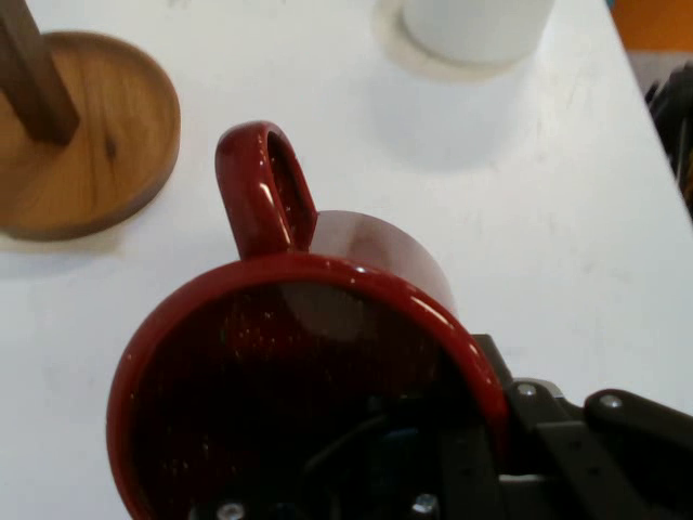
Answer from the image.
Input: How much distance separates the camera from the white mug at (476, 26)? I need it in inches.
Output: It's 16.1 inches away.
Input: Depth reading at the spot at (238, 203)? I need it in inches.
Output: Approximately 5.7 inches.
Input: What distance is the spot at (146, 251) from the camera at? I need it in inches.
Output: Depth: 14.4 inches.
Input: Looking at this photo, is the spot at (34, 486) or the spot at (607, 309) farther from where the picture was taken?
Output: The farther one is the spot at (607, 309).
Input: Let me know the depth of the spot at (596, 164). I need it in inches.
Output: Close to 16.0 inches.
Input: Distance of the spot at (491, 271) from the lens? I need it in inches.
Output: The spot at (491, 271) sits about 14.5 inches away.
